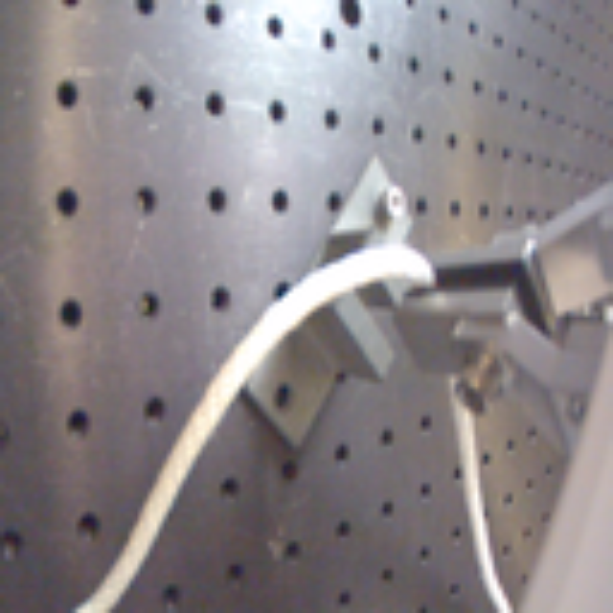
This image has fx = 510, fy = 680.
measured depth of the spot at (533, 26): 269 mm.
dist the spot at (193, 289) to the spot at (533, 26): 243 mm.
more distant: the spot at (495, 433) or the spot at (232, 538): The spot at (495, 433).
